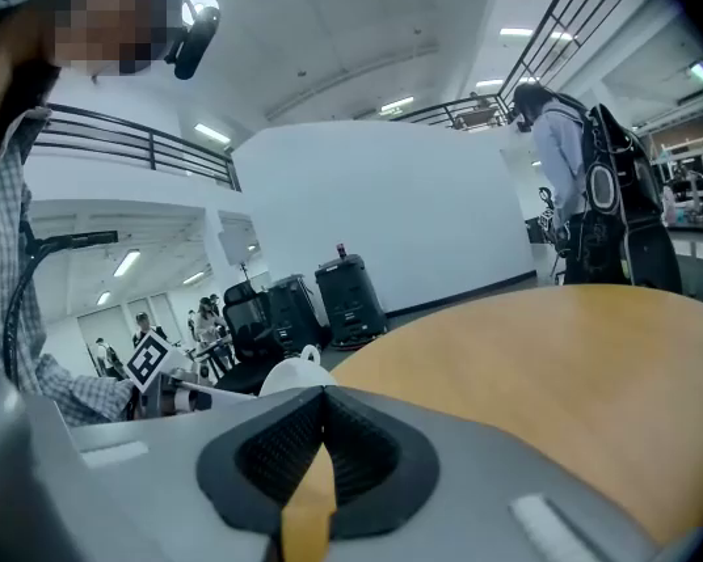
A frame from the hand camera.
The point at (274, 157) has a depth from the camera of 2.462 m.
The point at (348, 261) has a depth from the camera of 1.943 m.
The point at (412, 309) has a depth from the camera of 2.403 m.
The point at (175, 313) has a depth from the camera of 4.780 m.
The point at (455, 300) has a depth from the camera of 2.308 m.
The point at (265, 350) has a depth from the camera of 1.433 m.
